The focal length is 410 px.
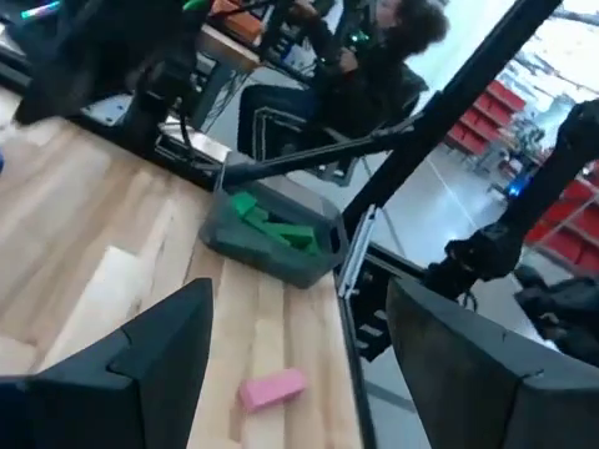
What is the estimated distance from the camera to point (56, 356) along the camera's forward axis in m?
0.307

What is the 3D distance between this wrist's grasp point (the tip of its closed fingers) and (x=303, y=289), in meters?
0.467

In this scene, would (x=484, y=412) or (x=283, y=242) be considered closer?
(x=484, y=412)

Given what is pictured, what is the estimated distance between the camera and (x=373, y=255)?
0.762 m

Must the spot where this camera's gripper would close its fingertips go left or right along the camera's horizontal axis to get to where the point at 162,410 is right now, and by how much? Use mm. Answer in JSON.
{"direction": "left", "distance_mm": 24}

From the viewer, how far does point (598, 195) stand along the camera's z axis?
4402mm

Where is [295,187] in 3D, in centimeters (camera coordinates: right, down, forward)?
(-0.9, -5.9, 65.6)

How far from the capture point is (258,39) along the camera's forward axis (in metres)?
1.605

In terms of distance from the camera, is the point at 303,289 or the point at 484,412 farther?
the point at 303,289

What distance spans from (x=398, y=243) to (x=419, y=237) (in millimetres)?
444

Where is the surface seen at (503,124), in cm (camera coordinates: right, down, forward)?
(248.3, -123.0, 515.1)

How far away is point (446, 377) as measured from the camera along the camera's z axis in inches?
3.16

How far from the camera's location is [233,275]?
508 mm

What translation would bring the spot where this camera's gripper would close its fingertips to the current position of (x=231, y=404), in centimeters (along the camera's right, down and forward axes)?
(-6.5, 14.7, 25.8)

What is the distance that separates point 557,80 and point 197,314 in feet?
19.191

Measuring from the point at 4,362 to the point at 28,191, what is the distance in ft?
0.674

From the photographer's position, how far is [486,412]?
2.73 inches

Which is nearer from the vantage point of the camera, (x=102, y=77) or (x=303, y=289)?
(x=102, y=77)

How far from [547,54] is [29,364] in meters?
5.873

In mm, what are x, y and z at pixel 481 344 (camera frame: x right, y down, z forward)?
(31, 21, 71)

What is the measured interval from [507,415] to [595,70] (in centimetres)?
582.6

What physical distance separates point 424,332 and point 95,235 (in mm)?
419

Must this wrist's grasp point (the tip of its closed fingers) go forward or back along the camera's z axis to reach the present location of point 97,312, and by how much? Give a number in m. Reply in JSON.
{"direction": "forward", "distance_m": 0.247}

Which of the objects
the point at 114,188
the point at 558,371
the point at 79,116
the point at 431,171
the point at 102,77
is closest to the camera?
the point at 558,371

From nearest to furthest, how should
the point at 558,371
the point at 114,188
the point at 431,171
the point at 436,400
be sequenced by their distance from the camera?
the point at 558,371, the point at 436,400, the point at 114,188, the point at 431,171

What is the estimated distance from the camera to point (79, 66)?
1.030 feet

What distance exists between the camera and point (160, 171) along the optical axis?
587 mm
